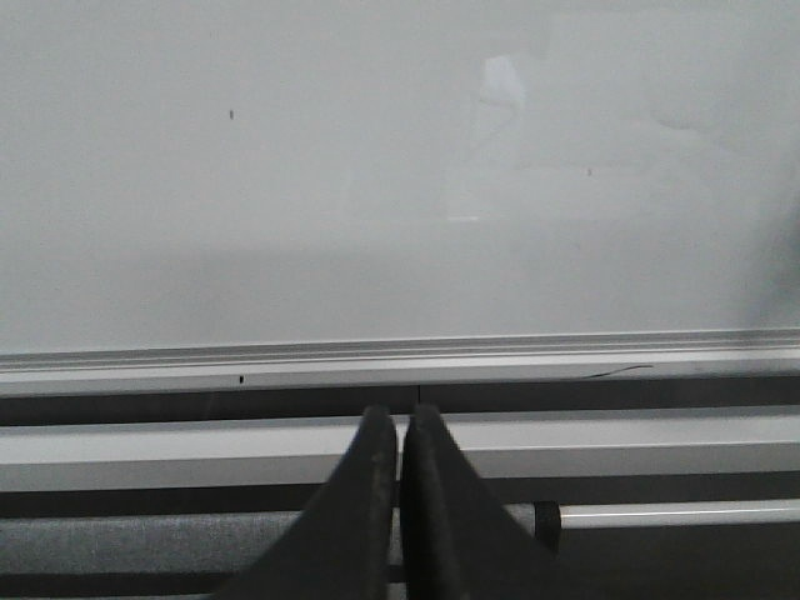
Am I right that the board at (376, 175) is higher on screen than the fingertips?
Yes.
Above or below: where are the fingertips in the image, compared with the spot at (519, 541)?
Above.
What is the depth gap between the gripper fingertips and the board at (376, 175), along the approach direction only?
9.5 cm.
